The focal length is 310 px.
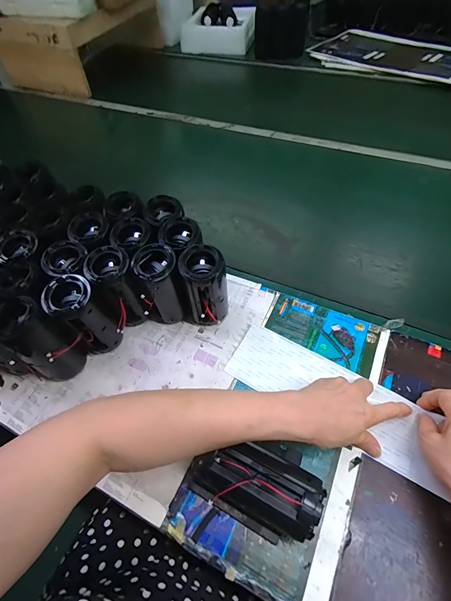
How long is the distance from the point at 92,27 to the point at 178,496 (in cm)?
151.9

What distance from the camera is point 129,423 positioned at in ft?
0.964

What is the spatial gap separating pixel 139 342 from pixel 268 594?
1.176ft

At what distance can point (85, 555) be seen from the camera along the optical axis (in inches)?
16.41

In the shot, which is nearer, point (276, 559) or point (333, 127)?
point (276, 559)

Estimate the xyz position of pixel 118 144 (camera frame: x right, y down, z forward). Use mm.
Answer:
(-492, -717, 1406)

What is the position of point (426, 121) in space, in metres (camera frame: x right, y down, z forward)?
(0.814, -0.727, 1.244)

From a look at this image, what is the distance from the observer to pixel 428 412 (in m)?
0.408

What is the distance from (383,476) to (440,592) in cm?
10.8

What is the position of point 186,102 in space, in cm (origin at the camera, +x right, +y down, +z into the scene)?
(-21.0, -106.6, 165.3)

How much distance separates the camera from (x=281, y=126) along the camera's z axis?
1.535 m

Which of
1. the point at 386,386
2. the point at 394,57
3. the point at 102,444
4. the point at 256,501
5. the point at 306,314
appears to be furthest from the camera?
the point at 394,57

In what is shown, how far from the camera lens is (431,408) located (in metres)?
0.405

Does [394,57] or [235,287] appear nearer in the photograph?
[235,287]

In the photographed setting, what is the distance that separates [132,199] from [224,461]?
42.2 centimetres

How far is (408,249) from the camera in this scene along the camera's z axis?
0.870m

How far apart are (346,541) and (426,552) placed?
0.084 m

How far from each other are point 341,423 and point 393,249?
0.699 metres

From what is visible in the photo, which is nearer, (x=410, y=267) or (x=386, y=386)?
(x=386, y=386)

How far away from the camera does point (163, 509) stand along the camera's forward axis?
0.368 meters

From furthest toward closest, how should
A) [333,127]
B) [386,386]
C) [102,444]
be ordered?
1. [333,127]
2. [386,386]
3. [102,444]

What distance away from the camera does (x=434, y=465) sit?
334 millimetres
